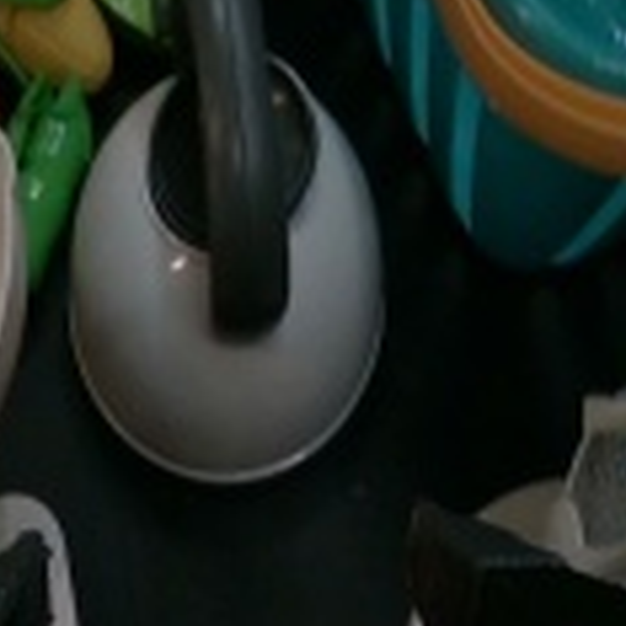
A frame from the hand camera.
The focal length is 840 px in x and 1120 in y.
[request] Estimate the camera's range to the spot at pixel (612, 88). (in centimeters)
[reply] 23.1 cm
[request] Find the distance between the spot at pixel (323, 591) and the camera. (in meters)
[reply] 0.302 m
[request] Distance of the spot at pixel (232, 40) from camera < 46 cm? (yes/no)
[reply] Yes
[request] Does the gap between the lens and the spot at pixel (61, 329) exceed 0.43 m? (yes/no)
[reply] No
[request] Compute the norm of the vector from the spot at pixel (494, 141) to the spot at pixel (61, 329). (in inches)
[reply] 6.8 in
